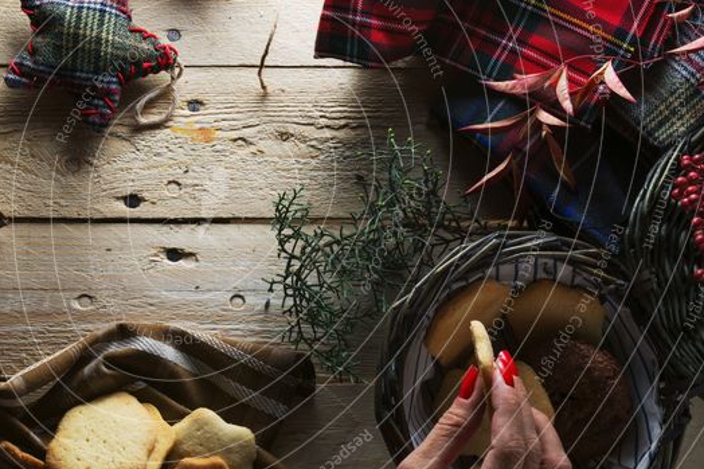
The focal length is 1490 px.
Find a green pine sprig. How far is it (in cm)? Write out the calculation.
Pixel: (362, 254)
Edge pixels: (286, 337), (437, 168)
Size in pixels = √((437 - 286)² + (337 - 168)²) = 227 px
Physical size ≈ 13.4 cm
Depth = focal length · physical size / size in pixels = 1490 · 13.4 / 227 = 88.0 cm
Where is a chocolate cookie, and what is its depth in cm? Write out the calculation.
Pixel: (585, 398)
Edge pixels: (558, 337), (607, 453)
Size in pixels = √((607 - 558)² + (453 - 337)²) = 126 px
Physical size ≈ 7.2 cm
Depth = focal length · physical size / size in pixels = 1490 · 7.2 / 126 = 85.1 cm
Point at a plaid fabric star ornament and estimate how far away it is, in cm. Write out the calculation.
Pixel: (89, 47)
Edge pixels: (22, 8), (176, 79)
Size in pixels = √((176 - 22)² + (79 - 8)²) = 170 px
Physical size ≈ 9.9 cm
Depth = focal length · physical size / size in pixels = 1490 · 9.9 / 170 = 86.8 cm
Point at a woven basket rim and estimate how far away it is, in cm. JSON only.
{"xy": [466, 272], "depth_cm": 83.5}
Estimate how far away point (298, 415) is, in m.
0.896
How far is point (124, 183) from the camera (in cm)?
89.6
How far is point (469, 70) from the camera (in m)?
0.880
